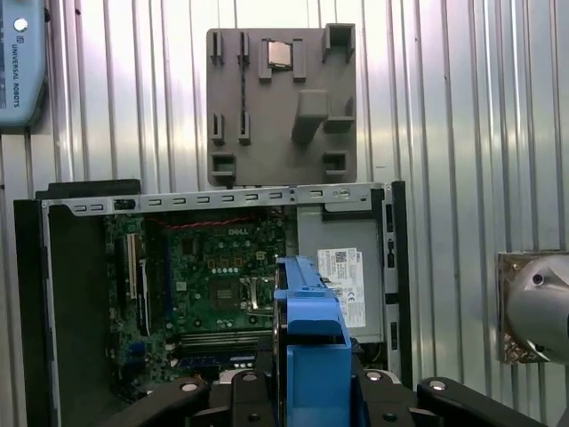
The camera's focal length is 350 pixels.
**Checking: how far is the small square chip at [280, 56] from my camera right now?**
That's 48.1 cm.

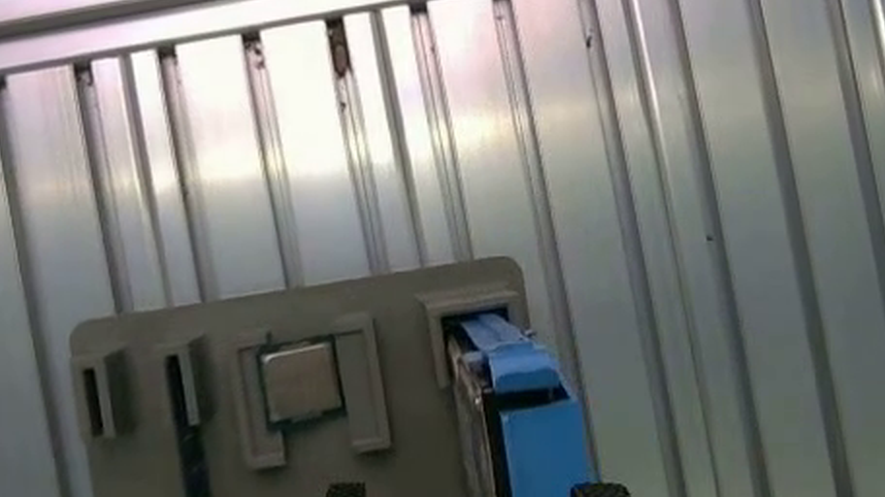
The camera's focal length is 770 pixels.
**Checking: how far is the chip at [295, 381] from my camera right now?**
That's 34.0 cm.

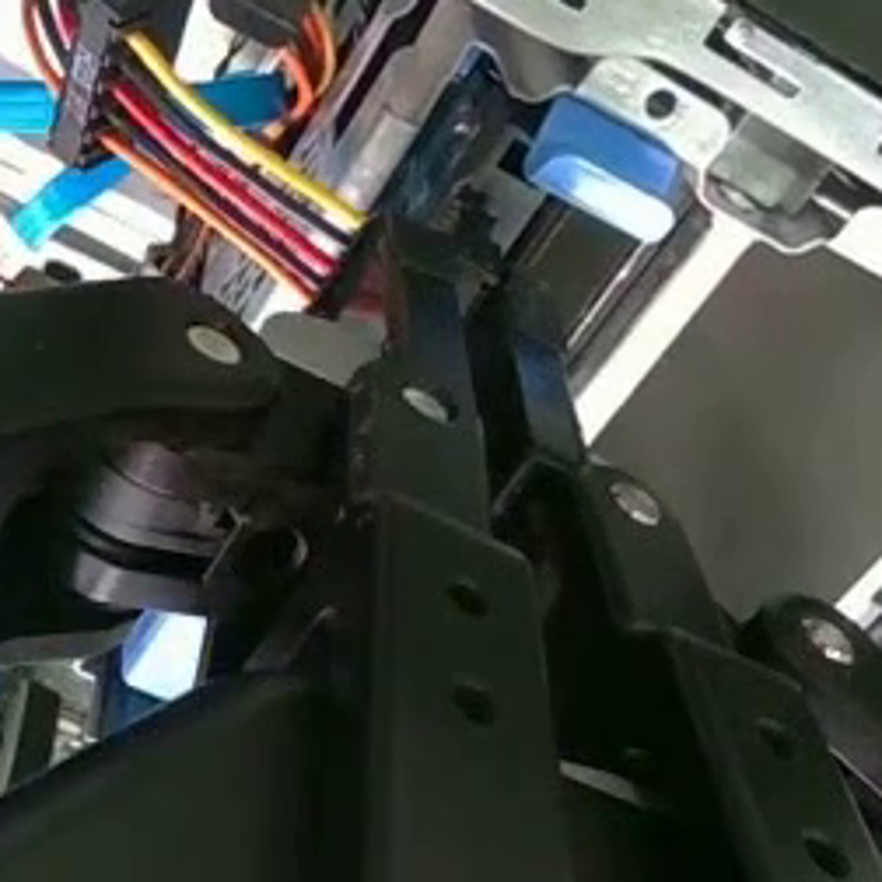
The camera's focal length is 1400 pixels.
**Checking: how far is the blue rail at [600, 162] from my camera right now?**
That's 14.7 cm.

